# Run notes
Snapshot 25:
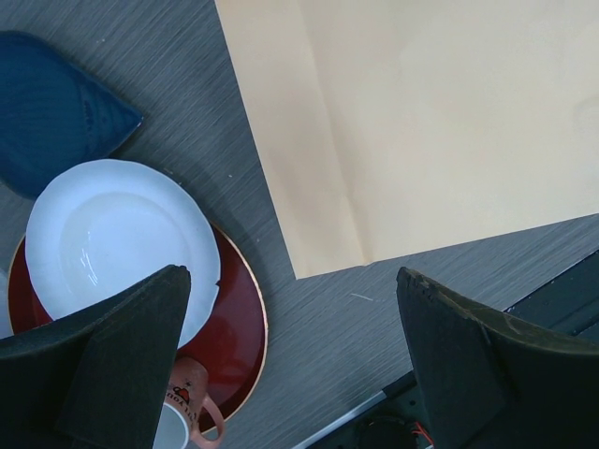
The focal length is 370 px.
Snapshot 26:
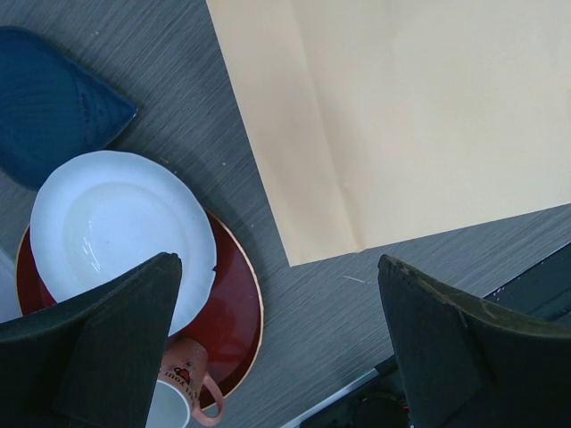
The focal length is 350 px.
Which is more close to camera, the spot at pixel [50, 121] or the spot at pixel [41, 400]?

The spot at pixel [41, 400].

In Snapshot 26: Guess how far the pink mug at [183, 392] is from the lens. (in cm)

34 centimetres.

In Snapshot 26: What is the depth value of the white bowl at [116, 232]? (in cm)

39 centimetres.

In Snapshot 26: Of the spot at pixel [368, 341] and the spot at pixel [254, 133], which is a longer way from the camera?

The spot at pixel [368, 341].

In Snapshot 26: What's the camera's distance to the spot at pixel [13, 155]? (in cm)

37 centimetres.

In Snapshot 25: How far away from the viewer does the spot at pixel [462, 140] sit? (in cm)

24 centimetres.

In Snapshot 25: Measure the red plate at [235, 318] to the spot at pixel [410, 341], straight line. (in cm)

30 centimetres.

